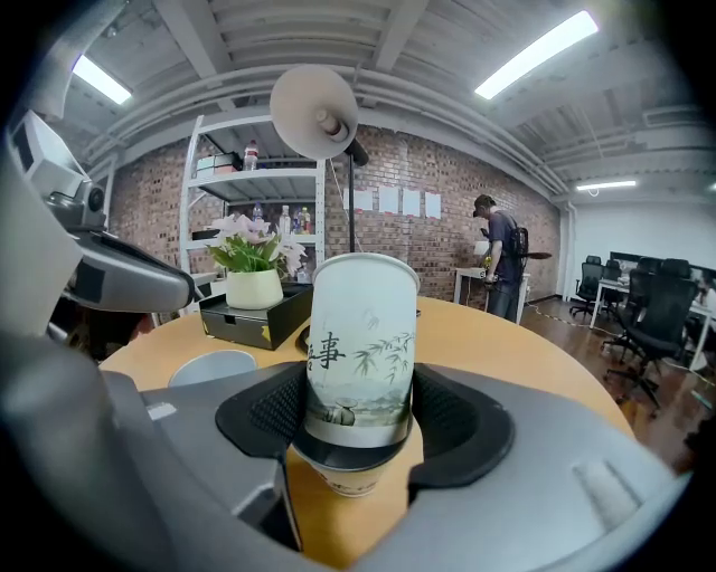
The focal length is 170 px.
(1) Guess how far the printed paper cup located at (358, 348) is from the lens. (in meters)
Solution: 0.070 meters.
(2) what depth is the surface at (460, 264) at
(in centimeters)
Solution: 195.8 centimeters.
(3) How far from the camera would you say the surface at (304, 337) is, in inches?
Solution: 12.6 inches.
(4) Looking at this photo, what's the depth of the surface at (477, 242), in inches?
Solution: 72.9 inches.
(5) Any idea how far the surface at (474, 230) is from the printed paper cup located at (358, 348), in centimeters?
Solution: 250.4 centimeters.
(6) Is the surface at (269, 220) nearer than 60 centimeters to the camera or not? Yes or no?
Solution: No.
